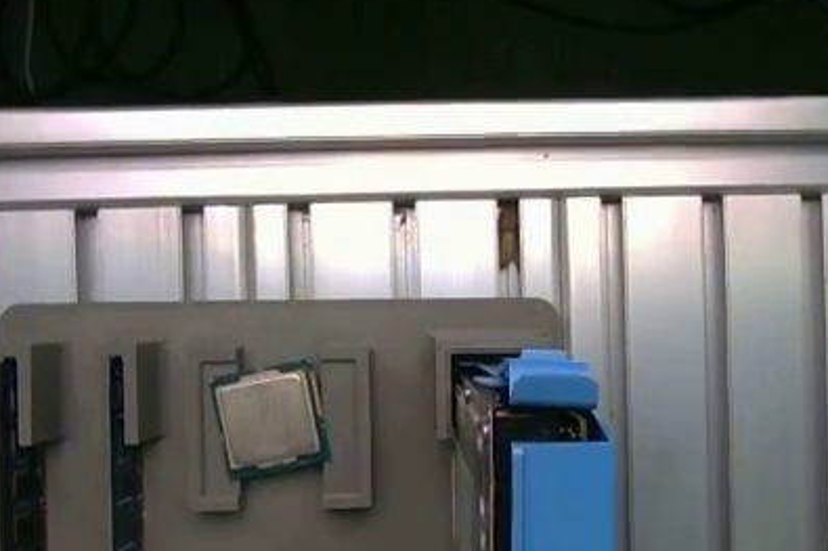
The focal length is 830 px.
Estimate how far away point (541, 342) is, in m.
0.306
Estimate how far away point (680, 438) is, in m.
0.322
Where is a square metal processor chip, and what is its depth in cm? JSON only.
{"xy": [267, 409], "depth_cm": 29.3}
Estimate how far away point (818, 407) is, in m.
0.325
